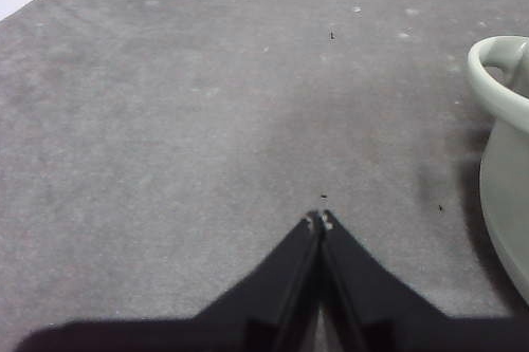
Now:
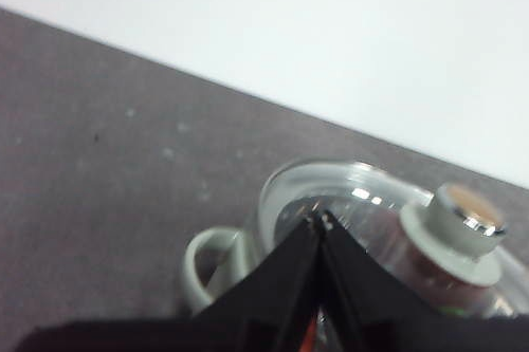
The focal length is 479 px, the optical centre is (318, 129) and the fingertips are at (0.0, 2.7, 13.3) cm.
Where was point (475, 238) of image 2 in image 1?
out of view
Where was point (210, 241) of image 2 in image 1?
[491, 52]
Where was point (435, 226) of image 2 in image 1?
out of view
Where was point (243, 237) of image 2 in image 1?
out of view
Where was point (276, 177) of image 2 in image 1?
out of view
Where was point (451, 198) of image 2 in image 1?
out of view
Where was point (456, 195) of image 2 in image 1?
out of view
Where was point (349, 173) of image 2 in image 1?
out of view
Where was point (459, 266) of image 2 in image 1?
out of view
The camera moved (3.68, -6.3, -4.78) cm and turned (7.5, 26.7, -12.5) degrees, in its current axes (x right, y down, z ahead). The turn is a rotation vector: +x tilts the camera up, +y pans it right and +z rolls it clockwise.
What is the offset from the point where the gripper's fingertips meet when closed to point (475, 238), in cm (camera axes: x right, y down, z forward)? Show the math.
Match in image 1: out of view, so can't triangulate
Depth by eye ≈ 27.1 cm
Right of the camera = (x - centre x) * depth / focal length = (475 - 318) * 27.1 / 479 = 8.9 cm
Down from the camera = (y - centre y) * depth / focal length = (238 - 129) * 27.1 / 479 = 6.2 cm
Offset = (right, down, depth) - fingertips = (8.9, 6.2, 27.1) - (0.0, 2.7, 13.3) = (8.9, 3.5, 13.8) cm
Between the fingers? no
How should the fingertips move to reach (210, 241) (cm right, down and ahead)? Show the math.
Match in image 1: (491, 52)
Lens distortion: small
Without the rotation = (491, 52) rotated by (-7.5, -26.7, 12.5) degrees = (266, 131)
Shift in y = 131 - 241 = -110 px
Pixels from centre = 131 - 129 = 2 px
Depth = (focal length * move down - pixels from centre * move ahead) / shift = (479 * (-6.3) - 2 * (-4.78)) / (-110) = (-3017.7 - (-9.56)) / (-110) = -3008.14 / (-110) = 27.3 cm
Right of the camera = (x - centre x) * depth / focal length = (210 - 318) * 27.3 / 479 = -6.2 cm
Down from the camera = (y - centre y) * depth / focal length = (241 - 129) * 27.3 / 479 = 6.4 cm
Offset = (right, down, depth) - fingertips = (-6.2, 6.4, 27.3) - (0.0, 2.7, 13.3) = (-6.2, 3.7, 14.0) cm
Between the fingers? no
